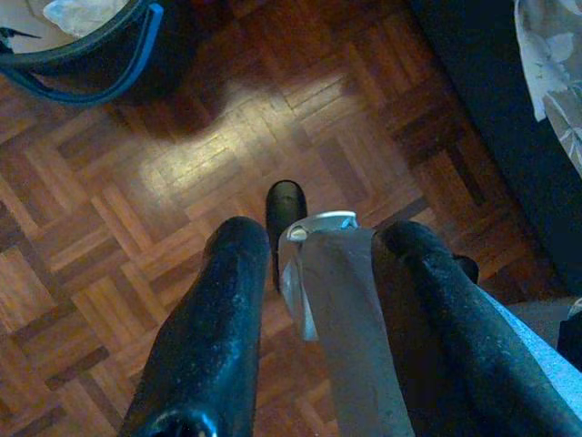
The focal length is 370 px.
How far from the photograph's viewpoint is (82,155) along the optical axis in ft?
2.05

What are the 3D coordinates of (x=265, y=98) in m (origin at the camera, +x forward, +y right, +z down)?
(0.628, -0.043, -0.203)

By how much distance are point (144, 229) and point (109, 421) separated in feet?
1.17

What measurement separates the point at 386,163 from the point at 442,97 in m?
0.15

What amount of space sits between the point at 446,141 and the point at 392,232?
627mm

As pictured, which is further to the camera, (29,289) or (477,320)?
(29,289)

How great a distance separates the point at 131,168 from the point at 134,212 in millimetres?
75

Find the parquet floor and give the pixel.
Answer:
[182, 182]

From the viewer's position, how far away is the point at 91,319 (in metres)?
0.65

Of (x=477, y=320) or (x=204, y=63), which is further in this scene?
(x=204, y=63)

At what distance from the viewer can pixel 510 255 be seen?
67.6 centimetres

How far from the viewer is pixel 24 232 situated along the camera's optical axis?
631 mm

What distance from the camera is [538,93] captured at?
45.4 cm

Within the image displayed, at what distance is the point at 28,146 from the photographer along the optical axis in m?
0.62

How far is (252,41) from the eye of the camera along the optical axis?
619mm

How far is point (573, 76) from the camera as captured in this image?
1.370ft

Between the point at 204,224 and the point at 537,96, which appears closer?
the point at 537,96

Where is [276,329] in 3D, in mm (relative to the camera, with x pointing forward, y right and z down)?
(662, -24, 200)
